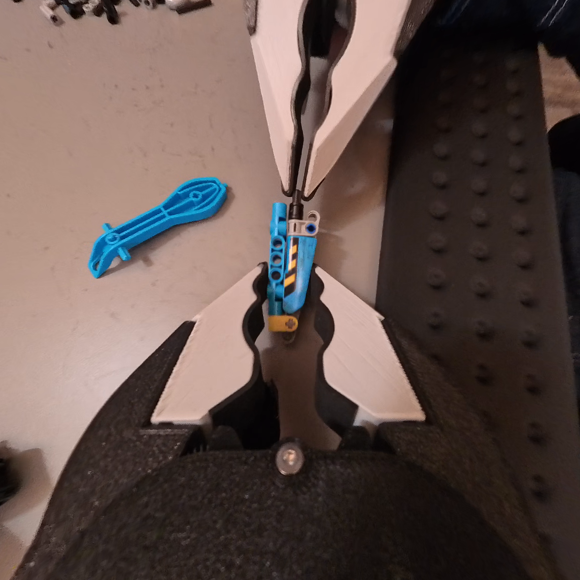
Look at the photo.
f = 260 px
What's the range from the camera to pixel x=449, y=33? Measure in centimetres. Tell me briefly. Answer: Somewhere near 19.1 centimetres.
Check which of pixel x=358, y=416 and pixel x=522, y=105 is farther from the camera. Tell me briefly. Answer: Pixel x=522, y=105, by depth.
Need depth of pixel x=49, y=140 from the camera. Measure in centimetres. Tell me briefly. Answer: Maybe 18.9 centimetres.
